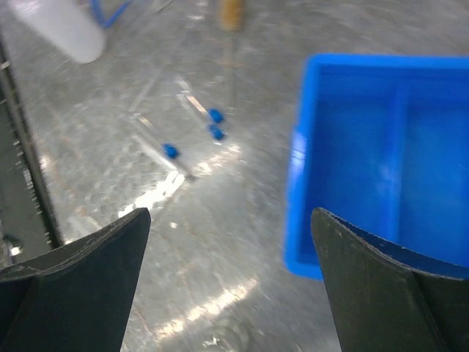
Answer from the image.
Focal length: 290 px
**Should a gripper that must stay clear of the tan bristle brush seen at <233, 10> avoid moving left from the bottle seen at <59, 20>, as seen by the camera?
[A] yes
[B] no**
B

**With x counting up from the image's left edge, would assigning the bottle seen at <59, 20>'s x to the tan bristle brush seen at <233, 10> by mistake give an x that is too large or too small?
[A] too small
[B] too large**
A

